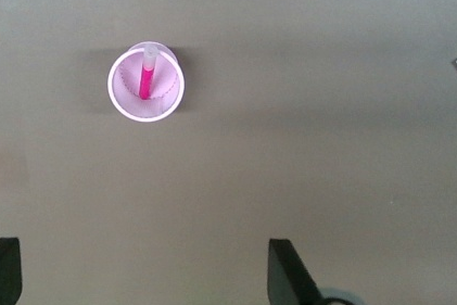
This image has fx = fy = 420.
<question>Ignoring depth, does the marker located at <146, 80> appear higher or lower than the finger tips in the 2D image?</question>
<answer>Higher.</answer>
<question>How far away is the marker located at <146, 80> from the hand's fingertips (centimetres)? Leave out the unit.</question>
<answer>39.1</answer>
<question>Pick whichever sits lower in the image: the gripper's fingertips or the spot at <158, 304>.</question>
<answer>The spot at <158, 304>.</answer>
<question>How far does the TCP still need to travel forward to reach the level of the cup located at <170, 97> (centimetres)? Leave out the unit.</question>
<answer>39.2</answer>
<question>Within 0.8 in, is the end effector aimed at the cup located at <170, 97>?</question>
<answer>No.</answer>
